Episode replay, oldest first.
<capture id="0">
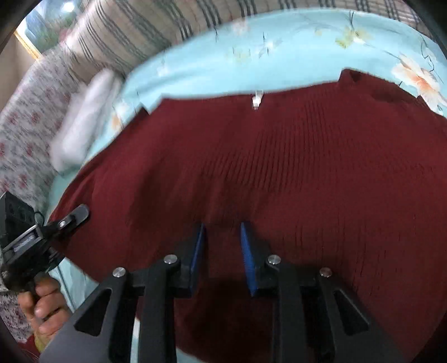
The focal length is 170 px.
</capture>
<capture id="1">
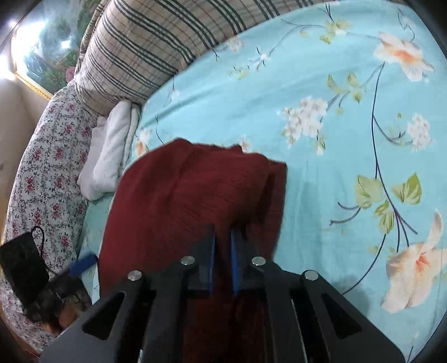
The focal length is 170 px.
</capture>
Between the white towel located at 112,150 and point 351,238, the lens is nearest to point 351,238.
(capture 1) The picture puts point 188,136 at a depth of 29.0 cm.
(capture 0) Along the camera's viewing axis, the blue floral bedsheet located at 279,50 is 18.5 cm out.
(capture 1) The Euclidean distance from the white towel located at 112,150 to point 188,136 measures 32.2 cm.
